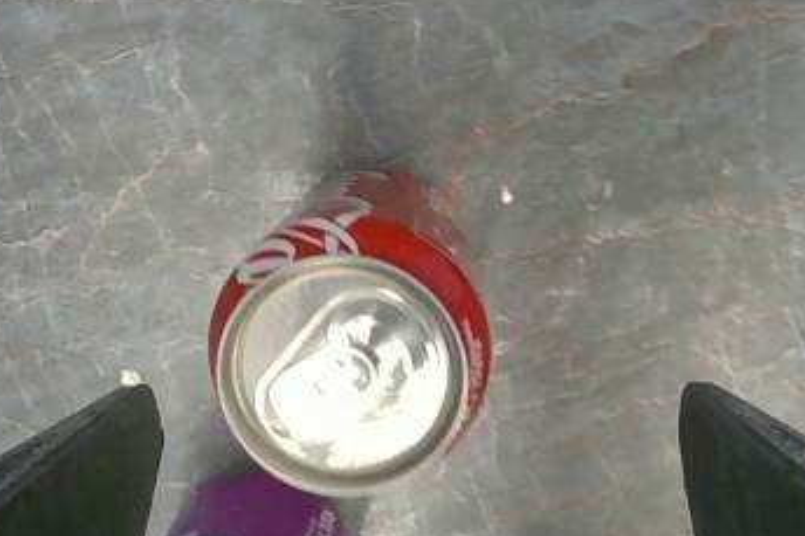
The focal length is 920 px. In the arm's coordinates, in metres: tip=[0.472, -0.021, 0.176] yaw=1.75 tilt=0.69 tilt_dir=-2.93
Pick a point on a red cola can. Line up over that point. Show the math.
Red cola can: pixel (349, 338)
Going straight down, the gripper lands at: (422, 335)
Offset right in the image ≈ -0.014 m
Offset up in the image ≈ 0.000 m
Image right, in the arm's axes = (cos(yaw), sin(yaw)) = (cos(1.75), sin(1.75)) = (-0.178, 0.984)
Image up, in the arm's axes = (-sin(yaw), cos(yaw)) = (-0.984, -0.178)
Move = offset right × image right + offset up × image up = -0.014 × (-0.178, 0.984) + 0.000 × (-0.984, -0.178) = (0.002, -0.014) m
New position = tip + move = (0.472, -0.021) + (0.002, -0.014) = (0.474, -0.035) m
Length of the move = √(0.002² + (-0.014)²) = 0.014 m
Lined up already (within 0.02 m)? 0.014 < 0.02, so yes
